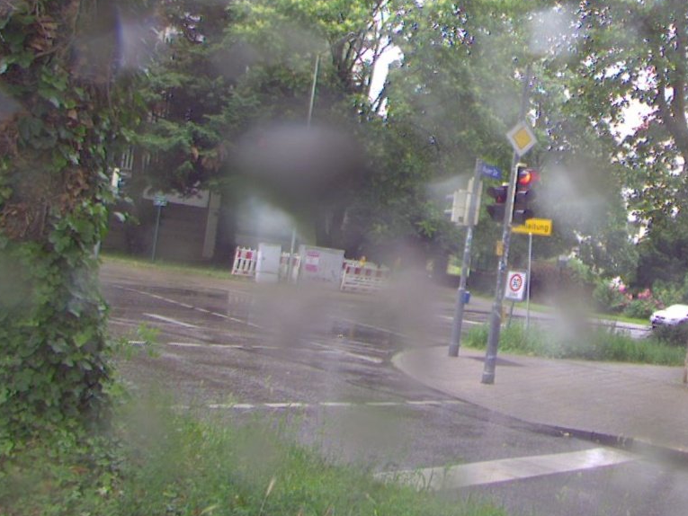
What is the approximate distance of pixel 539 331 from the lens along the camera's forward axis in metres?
18.2

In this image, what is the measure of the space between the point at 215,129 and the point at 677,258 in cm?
4262

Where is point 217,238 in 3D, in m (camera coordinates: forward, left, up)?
(48.97, 6.49, 0.97)

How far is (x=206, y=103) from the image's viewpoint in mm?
34755

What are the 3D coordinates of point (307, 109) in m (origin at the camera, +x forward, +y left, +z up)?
(35.50, 1.32, 5.60)

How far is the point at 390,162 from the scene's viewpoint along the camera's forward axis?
117 feet

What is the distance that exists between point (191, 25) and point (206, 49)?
103 centimetres

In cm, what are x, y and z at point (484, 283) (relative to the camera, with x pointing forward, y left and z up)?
(5656, -909, -156)

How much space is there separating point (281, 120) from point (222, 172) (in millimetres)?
3923

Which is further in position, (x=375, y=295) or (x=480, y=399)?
(x=375, y=295)

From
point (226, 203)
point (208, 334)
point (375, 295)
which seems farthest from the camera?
point (226, 203)

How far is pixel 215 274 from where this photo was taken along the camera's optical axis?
3289cm

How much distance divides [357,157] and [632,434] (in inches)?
1024

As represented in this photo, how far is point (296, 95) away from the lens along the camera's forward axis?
111 ft

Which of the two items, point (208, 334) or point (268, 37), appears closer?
point (208, 334)

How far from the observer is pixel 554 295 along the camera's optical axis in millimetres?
53642

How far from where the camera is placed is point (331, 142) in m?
35.3

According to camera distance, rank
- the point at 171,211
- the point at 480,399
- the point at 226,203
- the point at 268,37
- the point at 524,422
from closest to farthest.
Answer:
the point at 524,422 < the point at 480,399 < the point at 268,37 < the point at 226,203 < the point at 171,211

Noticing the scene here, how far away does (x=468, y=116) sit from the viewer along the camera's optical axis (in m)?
34.9

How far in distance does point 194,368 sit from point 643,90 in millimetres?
15665

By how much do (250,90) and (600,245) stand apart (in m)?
39.3

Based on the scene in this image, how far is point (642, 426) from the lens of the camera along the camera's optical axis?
10114 mm

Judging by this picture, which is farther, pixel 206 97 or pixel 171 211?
pixel 171 211
